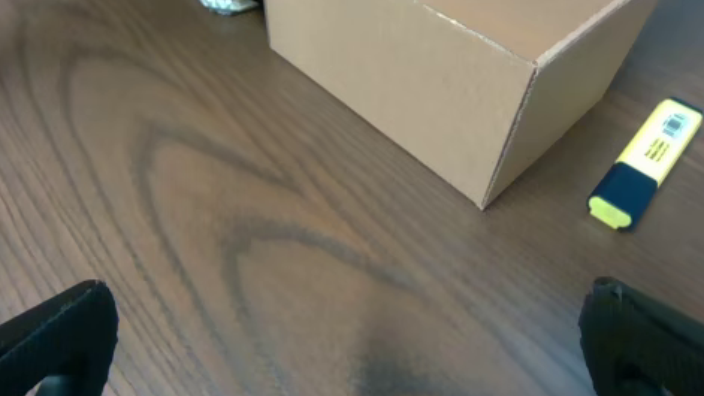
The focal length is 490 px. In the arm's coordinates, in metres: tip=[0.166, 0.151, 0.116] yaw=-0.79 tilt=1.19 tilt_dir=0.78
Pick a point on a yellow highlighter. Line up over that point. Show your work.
Yellow highlighter: at (621, 198)
Going straight down, the gripper lands: below the image
Error right in the image: about 0.144 m
Error up in the image: about 0.115 m
Image right, in the arm's axes = (cos(yaw), sin(yaw)) = (cos(-0.79), sin(-0.79)) = (0.704, -0.710)
Image up, in the arm's axes = (-sin(yaw), cos(yaw)) = (0.710, 0.704)
Move = error right * image right + error up * image up = 0.144 * (0.704, -0.710) + 0.115 * (0.710, 0.704) = (0.183, -0.021) m
Goal = tip + move = (0.166, 0.151) + (0.183, -0.021) = (0.349, 0.130) m
Length of the move = sqrt(0.183^2 + (-0.021)^2) = 0.184 m
Lined up to begin with (within 0.02 m)? 0.184 >= 0.02, so no
